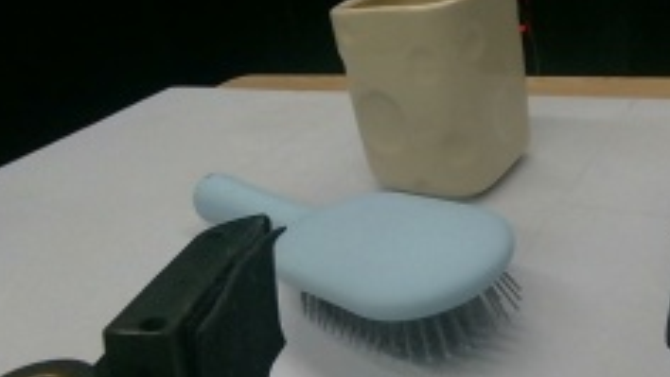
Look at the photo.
In camera coordinates, the spot at pixel (302,270) has a depth of 250 mm.
Measured from the camera, the spot at pixel (296,228) is 276 mm away.
Seen from the camera, the spot at pixel (259,126) lies at a depth of 543 mm.
